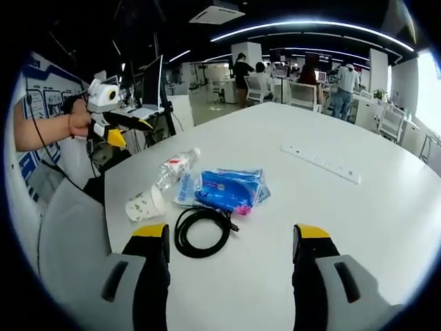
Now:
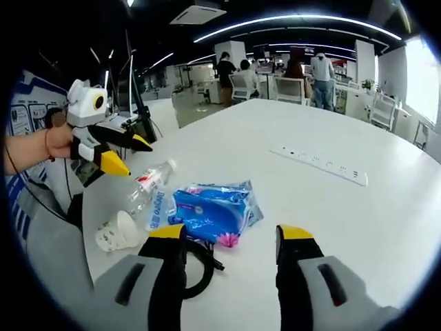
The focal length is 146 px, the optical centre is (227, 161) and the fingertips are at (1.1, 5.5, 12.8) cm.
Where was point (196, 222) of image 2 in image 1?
[218, 196]
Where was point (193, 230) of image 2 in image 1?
[216, 202]
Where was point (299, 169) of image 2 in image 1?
[303, 166]
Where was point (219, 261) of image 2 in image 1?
[235, 224]
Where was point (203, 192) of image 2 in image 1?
[225, 174]
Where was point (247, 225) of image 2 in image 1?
[258, 201]
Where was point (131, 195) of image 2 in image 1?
[161, 174]
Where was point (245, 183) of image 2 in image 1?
[258, 170]
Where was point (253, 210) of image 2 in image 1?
[263, 190]
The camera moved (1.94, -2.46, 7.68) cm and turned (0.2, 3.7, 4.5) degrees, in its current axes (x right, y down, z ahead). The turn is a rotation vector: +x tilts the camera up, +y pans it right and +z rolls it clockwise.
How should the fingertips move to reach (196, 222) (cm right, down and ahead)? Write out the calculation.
In image 1: (218, 196)
Lens distortion: too large to triangulate
Depth by eye ≈ 22.0 cm
Right of the camera ≈ -5.2 cm
Down from the camera ≈ 10.0 cm
From the fingertips = (right, down, depth) − fingertips = (-5.2, 10.0, 22.0) − (1.1, 5.5, 12.8) = (-6.3, 4.5, 9.2) cm
Between the fingers? no
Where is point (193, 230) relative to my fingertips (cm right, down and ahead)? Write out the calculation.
In image 1: (216, 202)
Lens distortion: too large to triangulate
Depth by eye ≈ 20.9 cm
Right of the camera ≈ -5.4 cm
Down from the camera ≈ 11.0 cm
From the fingertips = (right, down, depth) − fingertips = (-5.4, 11.0, 20.9) − (1.1, 5.5, 12.8) = (-6.5, 5.5, 8.1) cm
Between the fingers? no
